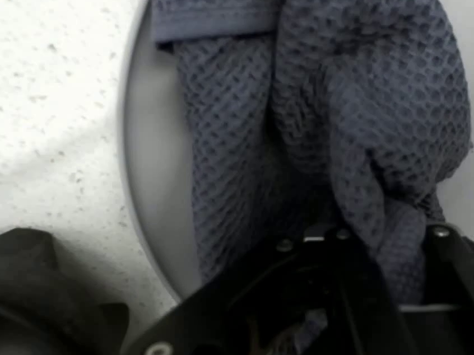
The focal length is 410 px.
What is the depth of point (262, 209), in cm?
15.7
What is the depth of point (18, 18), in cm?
15.5
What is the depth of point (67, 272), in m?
0.198
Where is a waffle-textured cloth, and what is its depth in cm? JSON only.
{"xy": [322, 76], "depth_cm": 13.3}
